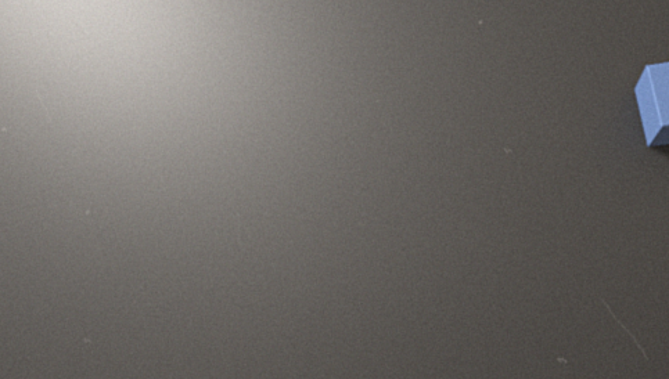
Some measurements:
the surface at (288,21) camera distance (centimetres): 24.0
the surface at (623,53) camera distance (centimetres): 20.8
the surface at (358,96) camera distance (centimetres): 22.6
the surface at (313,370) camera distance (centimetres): 20.9
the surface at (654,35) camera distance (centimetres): 20.7
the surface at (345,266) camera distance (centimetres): 21.4
